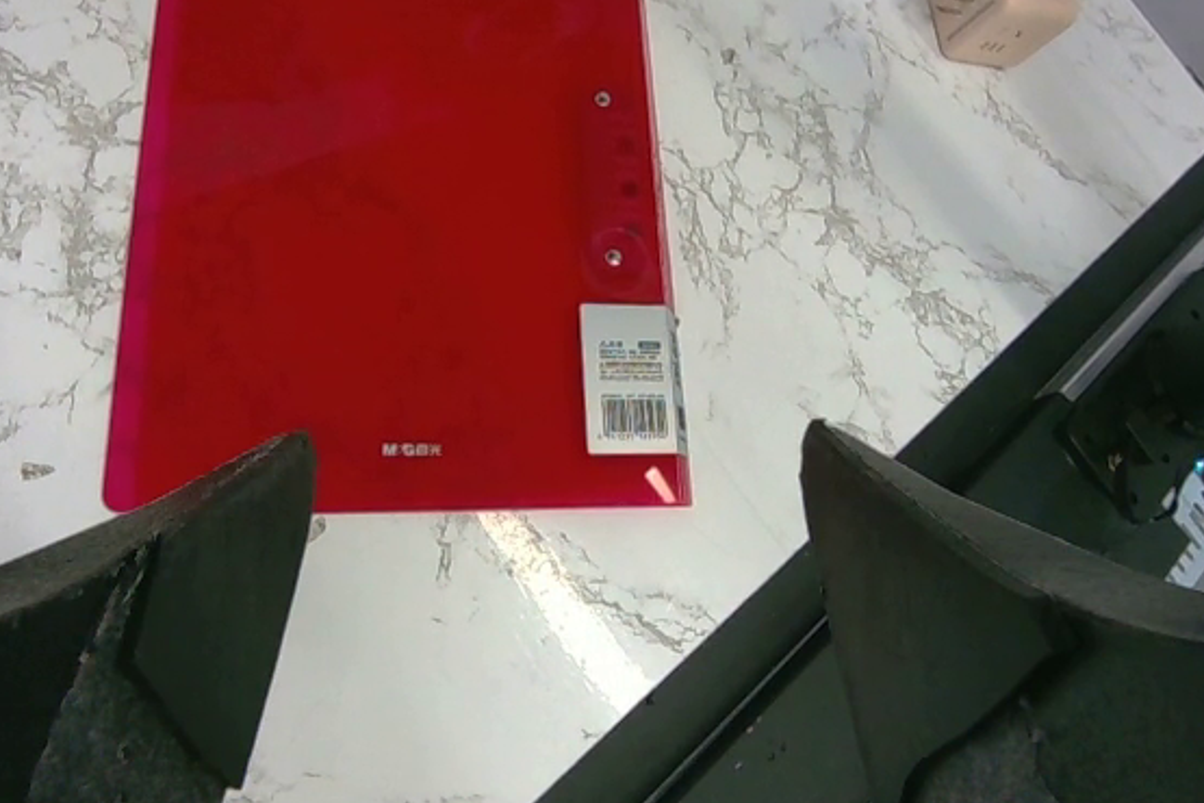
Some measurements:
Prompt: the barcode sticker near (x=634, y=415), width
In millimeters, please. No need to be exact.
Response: 46 mm

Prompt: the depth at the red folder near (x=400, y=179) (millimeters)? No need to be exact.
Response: 393 mm

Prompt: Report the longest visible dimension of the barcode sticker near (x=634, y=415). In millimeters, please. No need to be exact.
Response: 69 mm

